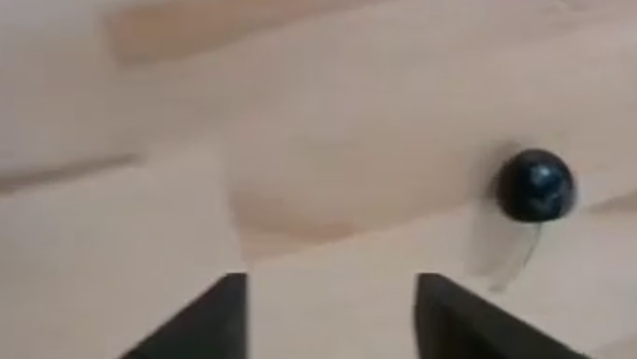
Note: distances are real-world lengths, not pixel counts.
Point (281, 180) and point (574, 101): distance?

I get 0.110 m.

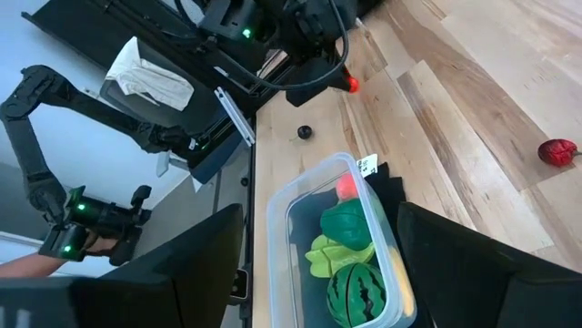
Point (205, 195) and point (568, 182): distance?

I get 2.665 m.

